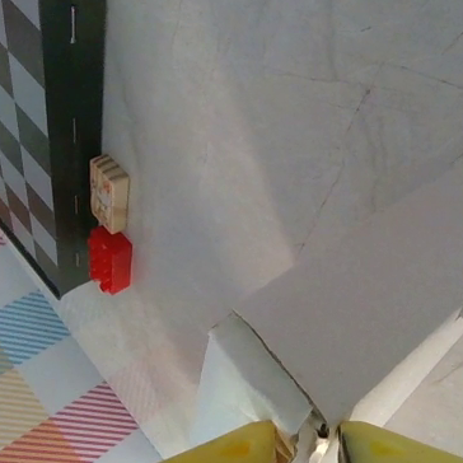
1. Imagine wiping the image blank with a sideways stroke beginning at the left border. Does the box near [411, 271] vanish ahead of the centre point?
No
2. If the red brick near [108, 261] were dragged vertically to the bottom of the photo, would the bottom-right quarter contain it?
No
